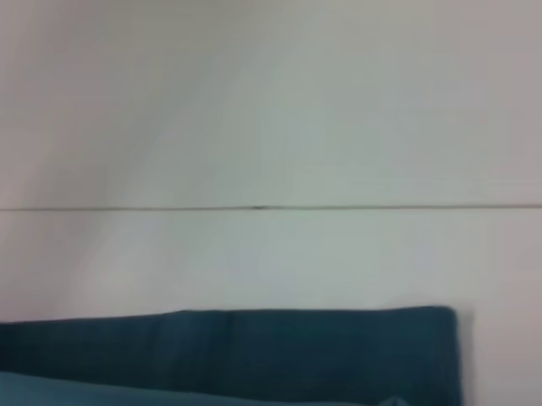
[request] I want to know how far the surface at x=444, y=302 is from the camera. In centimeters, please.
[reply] Estimated at 32.3 centimeters.
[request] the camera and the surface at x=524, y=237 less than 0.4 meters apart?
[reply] Yes
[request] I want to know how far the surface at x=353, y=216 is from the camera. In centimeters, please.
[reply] Its depth is about 38.4 centimeters.
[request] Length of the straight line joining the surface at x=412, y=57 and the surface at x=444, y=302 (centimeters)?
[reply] About 25.7 centimeters apart.
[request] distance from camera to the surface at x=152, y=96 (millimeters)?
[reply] 563 millimeters, roughly.
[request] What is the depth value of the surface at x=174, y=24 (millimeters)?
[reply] Roughly 652 millimeters.
